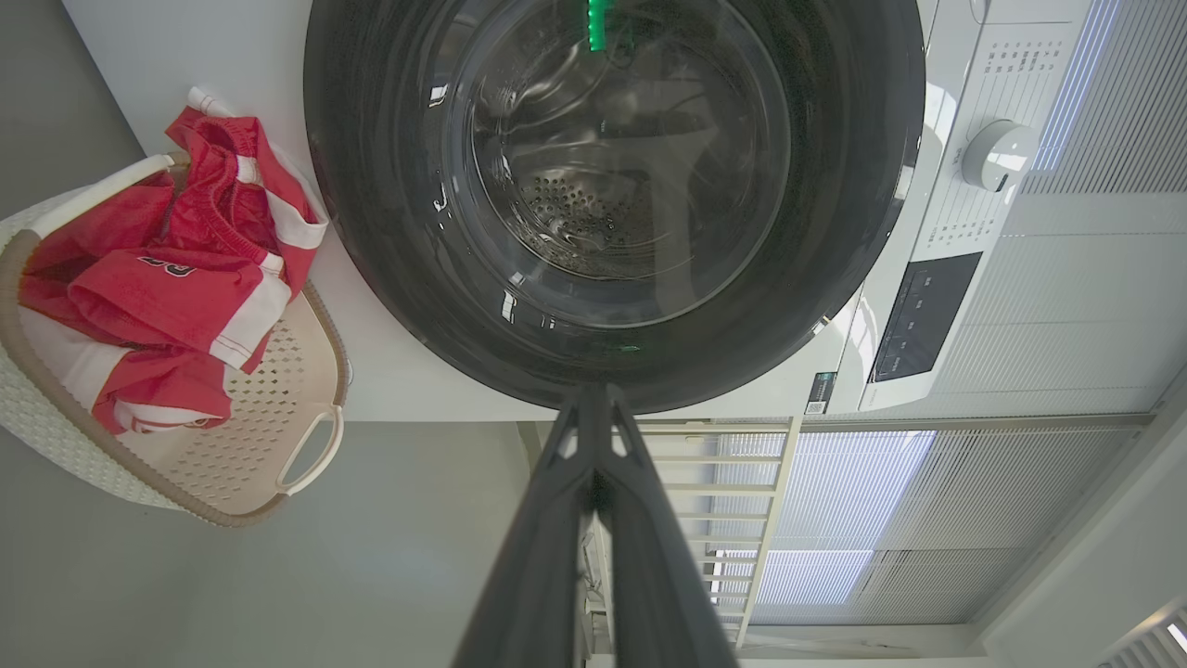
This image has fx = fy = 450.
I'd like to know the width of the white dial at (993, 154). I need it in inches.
About 2.0 inches across.
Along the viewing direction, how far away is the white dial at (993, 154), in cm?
About 35.3 centimeters.
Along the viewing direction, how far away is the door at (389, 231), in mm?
That's 385 millimeters.
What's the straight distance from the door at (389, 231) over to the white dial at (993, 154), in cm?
Somewhere around 50.7 centimeters.
